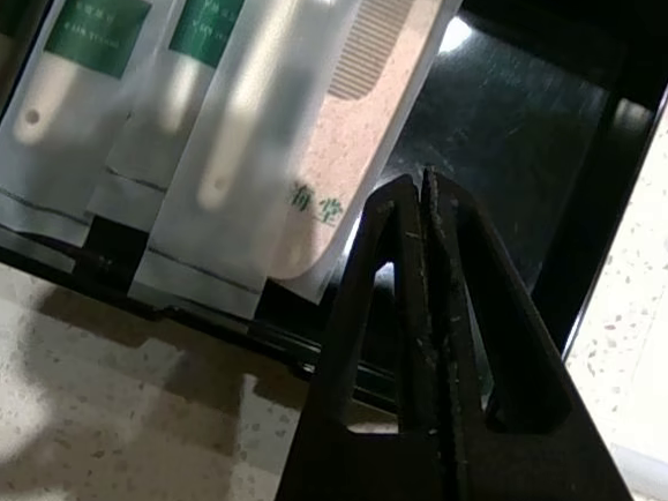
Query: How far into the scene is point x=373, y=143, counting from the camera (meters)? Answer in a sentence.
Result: Point x=373, y=143 is at a depth of 0.265 meters.
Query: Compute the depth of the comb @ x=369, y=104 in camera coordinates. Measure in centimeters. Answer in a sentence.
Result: The distance between the lens and the comb @ x=369, y=104 is 26.4 centimeters.
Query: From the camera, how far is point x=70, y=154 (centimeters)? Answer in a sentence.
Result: The distance from the camera to point x=70, y=154 is 25.3 centimeters.
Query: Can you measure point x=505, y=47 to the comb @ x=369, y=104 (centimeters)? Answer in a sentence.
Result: The actual distance between point x=505, y=47 and the comb @ x=369, y=104 is close to 5.4 centimeters.
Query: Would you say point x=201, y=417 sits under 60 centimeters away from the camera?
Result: Yes
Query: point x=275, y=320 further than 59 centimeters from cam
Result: No
